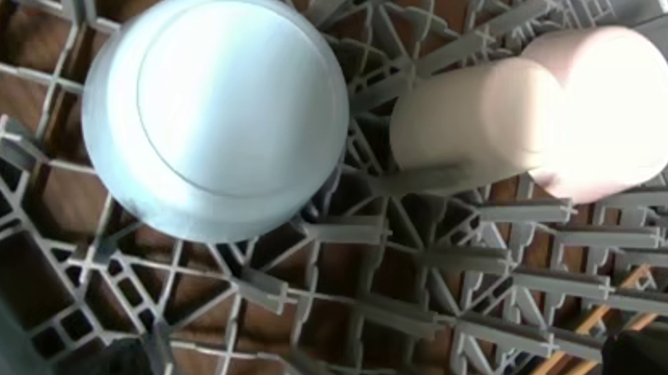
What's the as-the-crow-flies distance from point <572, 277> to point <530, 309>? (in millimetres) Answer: 57 mm
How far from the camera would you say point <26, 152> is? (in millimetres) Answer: 222 mm
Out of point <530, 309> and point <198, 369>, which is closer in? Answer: Point <198, 369>
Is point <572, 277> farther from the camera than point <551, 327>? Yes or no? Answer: No
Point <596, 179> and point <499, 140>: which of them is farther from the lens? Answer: Point <596, 179>
